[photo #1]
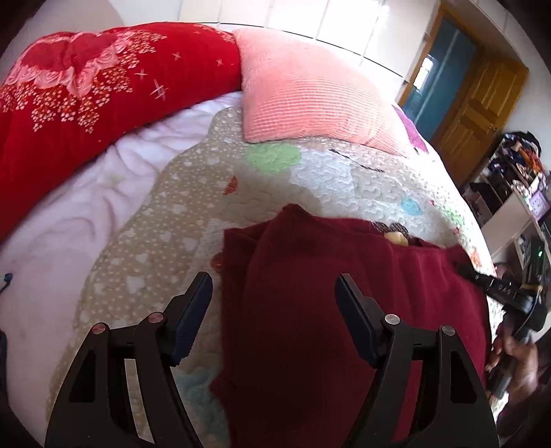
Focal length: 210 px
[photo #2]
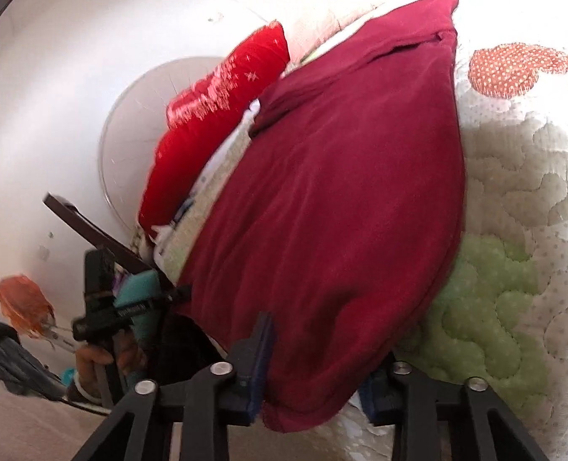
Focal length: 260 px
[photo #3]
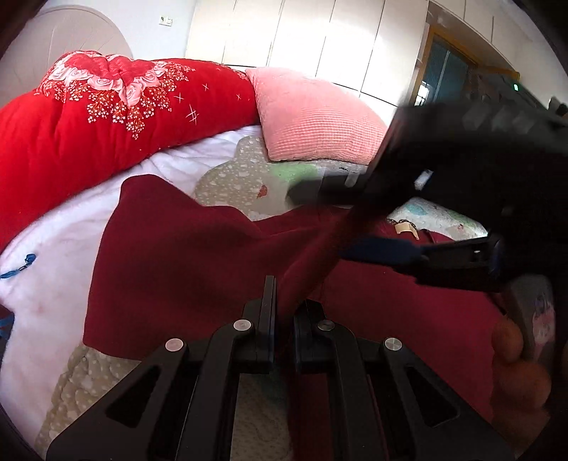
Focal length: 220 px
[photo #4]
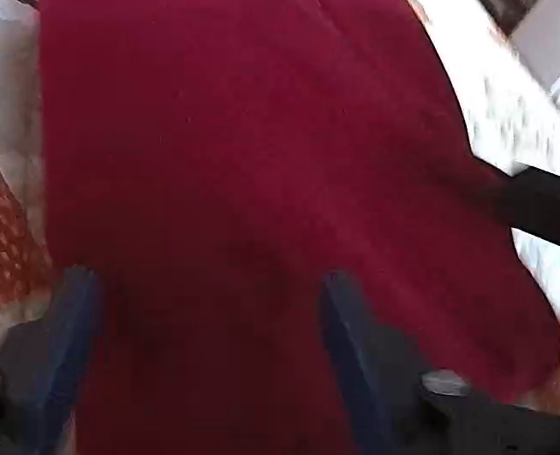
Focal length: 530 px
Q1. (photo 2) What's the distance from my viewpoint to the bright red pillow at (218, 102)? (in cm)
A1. 69.0 centimeters

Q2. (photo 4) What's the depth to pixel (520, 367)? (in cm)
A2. 19.1 centimeters

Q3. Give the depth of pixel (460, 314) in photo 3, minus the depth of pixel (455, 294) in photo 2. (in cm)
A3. 9.6 centimeters

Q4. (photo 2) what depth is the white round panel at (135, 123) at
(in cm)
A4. 140.4 centimeters

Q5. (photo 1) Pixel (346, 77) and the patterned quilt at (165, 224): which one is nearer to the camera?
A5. the patterned quilt at (165, 224)

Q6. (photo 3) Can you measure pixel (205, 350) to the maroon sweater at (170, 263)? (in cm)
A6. 9.4 centimeters

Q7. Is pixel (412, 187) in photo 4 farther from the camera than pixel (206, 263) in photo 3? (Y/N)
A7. Y

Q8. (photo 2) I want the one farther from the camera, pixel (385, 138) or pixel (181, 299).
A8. pixel (181, 299)

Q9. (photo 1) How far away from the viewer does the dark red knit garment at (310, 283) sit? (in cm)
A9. 15.9 centimeters

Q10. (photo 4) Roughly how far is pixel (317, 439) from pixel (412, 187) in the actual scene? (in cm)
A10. 10.4 centimeters

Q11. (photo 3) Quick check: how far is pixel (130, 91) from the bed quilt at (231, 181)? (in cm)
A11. 22.5 centimeters

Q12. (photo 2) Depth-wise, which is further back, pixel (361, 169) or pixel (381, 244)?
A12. pixel (361, 169)

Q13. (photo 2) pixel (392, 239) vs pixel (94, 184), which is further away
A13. pixel (94, 184)

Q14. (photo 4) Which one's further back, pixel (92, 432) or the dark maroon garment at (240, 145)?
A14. the dark maroon garment at (240, 145)

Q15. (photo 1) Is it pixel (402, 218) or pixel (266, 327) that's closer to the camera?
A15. pixel (266, 327)

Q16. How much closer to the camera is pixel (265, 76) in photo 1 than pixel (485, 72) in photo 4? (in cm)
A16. 7.3 centimeters

